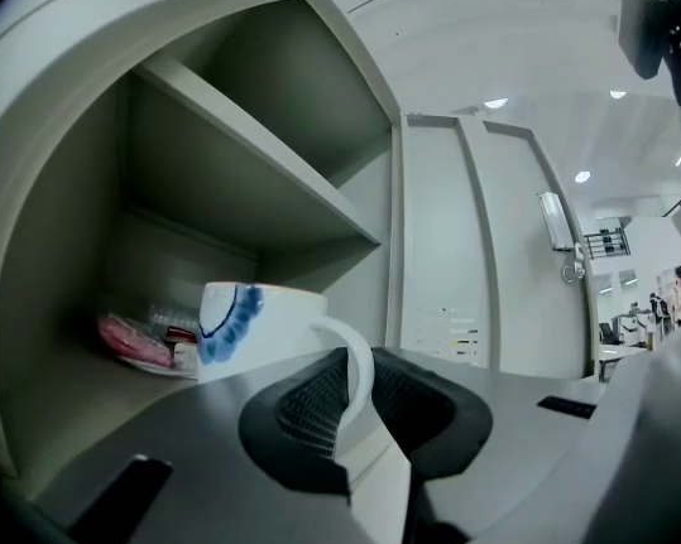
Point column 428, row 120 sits 24 cm from the camera.
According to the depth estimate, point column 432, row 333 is 18 cm from the camera.
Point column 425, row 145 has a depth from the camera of 24 cm.
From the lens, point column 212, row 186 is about 17 cm away.
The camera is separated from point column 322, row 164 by 37 cm.
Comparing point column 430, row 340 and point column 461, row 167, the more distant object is point column 461, row 167.
